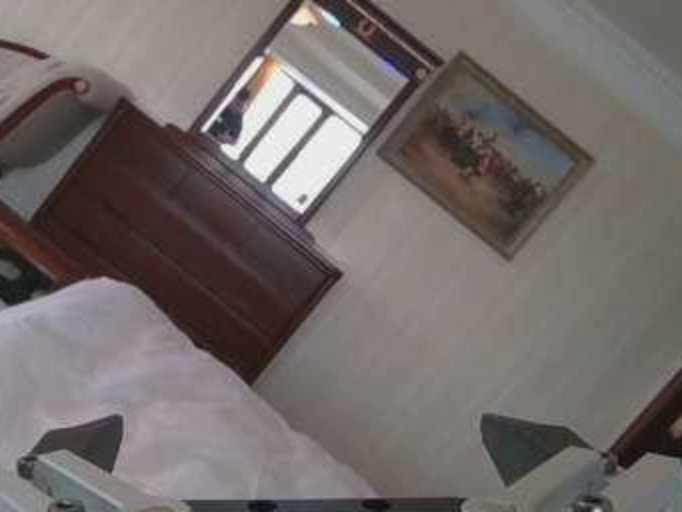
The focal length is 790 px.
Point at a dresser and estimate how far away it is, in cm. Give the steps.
Position in the image: (149, 211)
Opposite edges: (80, 157), (298, 323)
Span in the image = √((298 − 80)² + (323 − 157)²) = 274 px
Actual span ≈ 114.8 cm
Distance from the camera = focal length × actual span ÷ span in the image = 790 × 114.8 ÷ 274 = 331.0 cm
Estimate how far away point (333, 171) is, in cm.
367.3
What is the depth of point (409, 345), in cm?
375.3
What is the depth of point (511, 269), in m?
3.708
